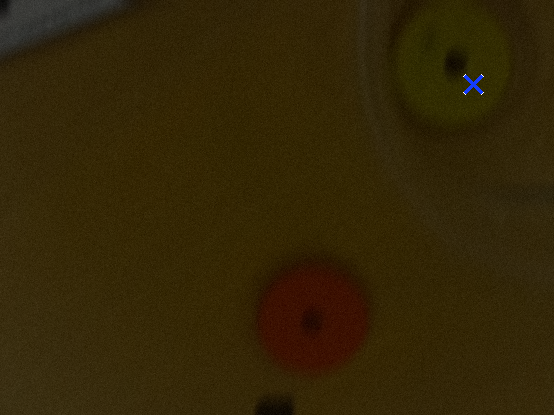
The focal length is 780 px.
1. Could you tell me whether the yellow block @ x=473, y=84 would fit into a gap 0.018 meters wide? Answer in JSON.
{"result": false}
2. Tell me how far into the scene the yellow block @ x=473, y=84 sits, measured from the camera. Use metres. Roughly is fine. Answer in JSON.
{"result_m": 0.24}
